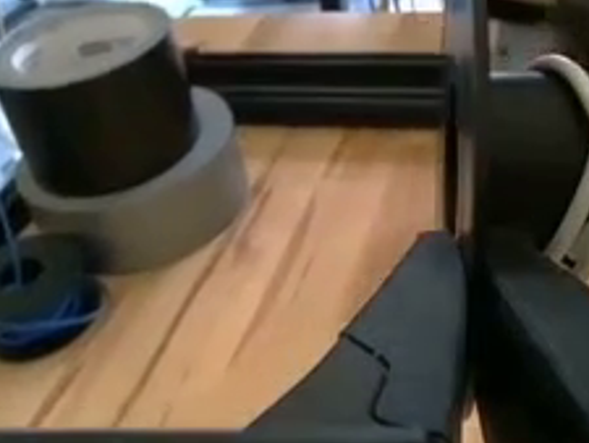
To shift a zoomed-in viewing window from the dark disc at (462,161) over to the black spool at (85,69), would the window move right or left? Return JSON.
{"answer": "left"}
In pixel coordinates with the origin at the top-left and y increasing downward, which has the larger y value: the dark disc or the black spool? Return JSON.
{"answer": "the dark disc"}
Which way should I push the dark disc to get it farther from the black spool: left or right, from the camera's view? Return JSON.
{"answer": "right"}
